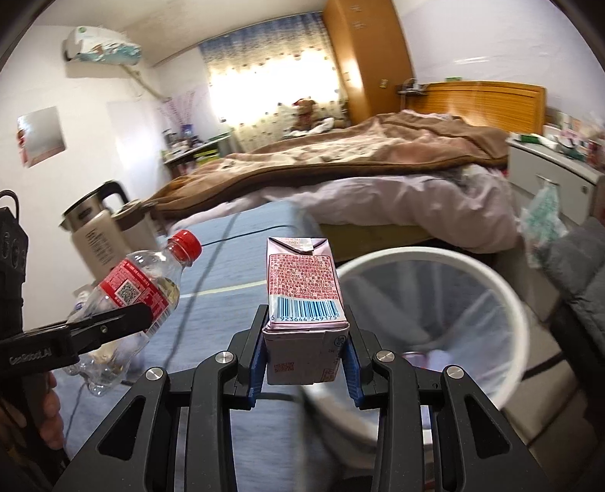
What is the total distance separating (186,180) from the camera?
108.6cm

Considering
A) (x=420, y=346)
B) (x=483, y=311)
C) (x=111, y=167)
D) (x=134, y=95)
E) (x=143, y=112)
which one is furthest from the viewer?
(x=143, y=112)

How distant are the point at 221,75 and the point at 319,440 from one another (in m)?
3.112

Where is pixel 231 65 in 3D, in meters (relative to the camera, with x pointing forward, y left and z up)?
(2.085, 0.820, 2.127)

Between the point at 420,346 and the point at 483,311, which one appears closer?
the point at 483,311

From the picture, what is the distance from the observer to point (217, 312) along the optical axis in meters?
0.274

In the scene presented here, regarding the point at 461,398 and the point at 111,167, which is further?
the point at 111,167

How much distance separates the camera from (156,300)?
0.139 metres

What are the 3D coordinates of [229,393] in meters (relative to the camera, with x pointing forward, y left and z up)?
(0.063, 0.024, -0.047)

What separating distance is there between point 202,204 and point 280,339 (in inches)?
30.36

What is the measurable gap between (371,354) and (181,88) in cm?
322.6

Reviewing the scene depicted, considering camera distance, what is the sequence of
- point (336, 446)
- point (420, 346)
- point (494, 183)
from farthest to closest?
point (494, 183) → point (420, 346) → point (336, 446)

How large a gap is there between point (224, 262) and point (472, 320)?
1.239ft

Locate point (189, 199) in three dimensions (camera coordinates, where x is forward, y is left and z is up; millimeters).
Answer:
(788, 414, 172)

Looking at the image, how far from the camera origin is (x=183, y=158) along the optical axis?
2336 mm

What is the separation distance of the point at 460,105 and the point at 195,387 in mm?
1762

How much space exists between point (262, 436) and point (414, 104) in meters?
2.268

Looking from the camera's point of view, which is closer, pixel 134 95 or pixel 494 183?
pixel 494 183

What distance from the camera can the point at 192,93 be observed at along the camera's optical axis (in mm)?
2202

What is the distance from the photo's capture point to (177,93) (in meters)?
2.161

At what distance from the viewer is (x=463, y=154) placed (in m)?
0.666

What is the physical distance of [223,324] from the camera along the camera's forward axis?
0.838 feet

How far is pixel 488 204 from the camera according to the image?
0.597 m
